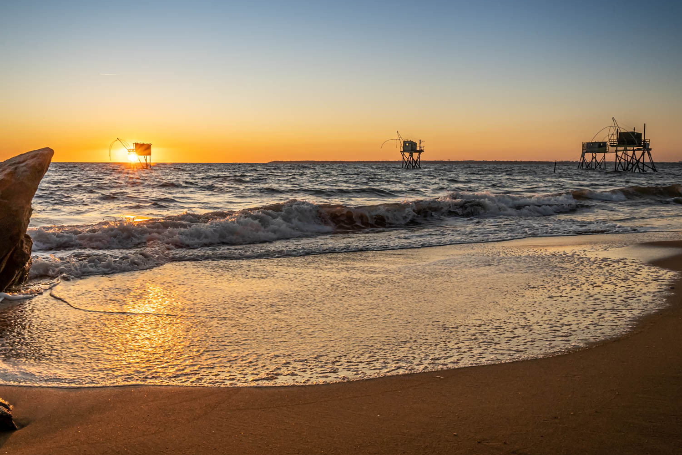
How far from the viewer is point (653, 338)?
4.30m

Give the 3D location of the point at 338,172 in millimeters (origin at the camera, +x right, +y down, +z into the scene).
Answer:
(-368, -6361, 58012)

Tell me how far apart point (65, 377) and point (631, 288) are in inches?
238

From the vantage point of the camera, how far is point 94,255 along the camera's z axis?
26.0ft

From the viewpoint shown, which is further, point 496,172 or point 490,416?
point 496,172

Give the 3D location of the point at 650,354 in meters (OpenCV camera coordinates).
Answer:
(2.29, 0.94, 3.91)

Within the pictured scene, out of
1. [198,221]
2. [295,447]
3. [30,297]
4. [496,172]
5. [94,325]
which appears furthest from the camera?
[496,172]

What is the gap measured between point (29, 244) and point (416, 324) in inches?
205

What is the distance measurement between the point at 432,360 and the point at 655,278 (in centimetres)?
465

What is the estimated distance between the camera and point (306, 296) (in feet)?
18.9

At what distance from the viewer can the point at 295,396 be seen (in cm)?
314

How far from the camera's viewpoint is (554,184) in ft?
120

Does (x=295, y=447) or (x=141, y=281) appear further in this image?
(x=141, y=281)

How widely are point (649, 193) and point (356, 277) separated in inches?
876

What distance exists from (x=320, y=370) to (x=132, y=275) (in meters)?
4.57

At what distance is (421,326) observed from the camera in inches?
181

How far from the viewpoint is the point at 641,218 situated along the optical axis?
612 inches

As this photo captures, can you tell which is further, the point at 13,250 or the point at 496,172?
the point at 496,172

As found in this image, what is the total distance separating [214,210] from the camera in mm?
17173

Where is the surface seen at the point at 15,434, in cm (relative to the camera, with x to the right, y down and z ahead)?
(-172, 109, 260)

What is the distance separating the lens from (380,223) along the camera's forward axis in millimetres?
14683

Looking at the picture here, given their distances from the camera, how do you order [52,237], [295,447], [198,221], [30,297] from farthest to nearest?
[198,221]
[52,237]
[30,297]
[295,447]

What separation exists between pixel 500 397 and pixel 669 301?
358cm
